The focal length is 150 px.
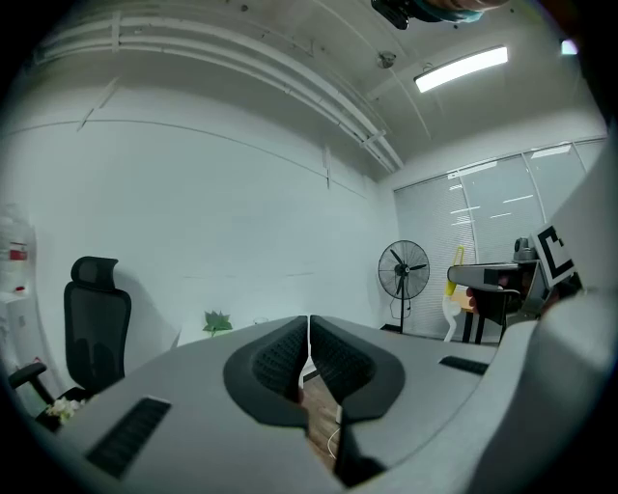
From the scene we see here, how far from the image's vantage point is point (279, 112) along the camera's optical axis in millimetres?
1402

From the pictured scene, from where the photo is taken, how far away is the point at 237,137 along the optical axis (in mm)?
1051

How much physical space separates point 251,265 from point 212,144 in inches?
41.36

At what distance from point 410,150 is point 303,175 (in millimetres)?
2355

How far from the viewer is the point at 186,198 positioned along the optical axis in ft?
2.602

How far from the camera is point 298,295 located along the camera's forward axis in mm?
1254

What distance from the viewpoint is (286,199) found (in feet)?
4.291

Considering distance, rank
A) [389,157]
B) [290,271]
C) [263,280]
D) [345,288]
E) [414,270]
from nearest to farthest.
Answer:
[263,280] → [290,271] → [345,288] → [414,270] → [389,157]

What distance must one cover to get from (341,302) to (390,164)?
247.5cm

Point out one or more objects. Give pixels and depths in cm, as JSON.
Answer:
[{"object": "leaf", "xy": [215, 321], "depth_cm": 78.4}]

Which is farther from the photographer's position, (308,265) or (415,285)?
(415,285)

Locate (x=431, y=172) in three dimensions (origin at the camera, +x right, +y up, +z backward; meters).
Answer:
(2.081, 1.268, -1.926)

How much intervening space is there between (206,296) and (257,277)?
15.12 inches

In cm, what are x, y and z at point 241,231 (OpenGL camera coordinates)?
(-50.6, 10.9, -102.2)

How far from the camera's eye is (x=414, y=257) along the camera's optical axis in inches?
73.28

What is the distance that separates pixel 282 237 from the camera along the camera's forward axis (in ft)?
4.038

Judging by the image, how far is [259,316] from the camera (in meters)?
1.009

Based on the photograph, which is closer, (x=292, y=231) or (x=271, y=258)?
(x=271, y=258)
